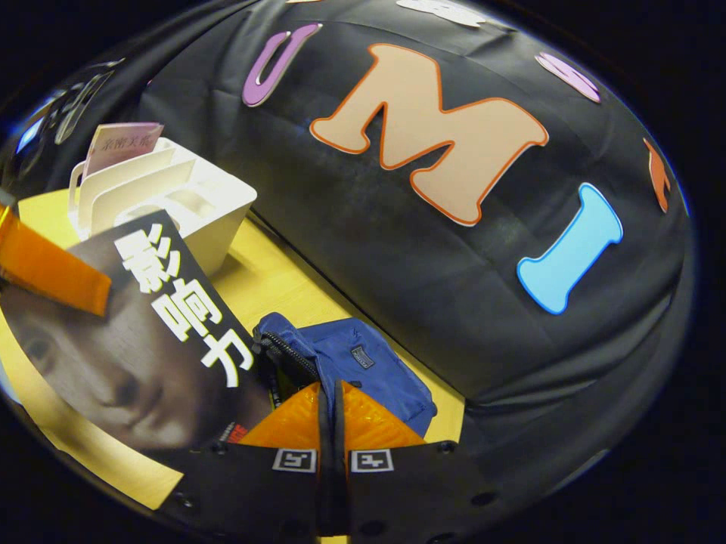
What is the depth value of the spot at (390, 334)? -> 0.593 metres.
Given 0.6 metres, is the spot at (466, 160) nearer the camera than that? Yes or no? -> Yes.
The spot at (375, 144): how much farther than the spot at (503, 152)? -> 0.073 metres.
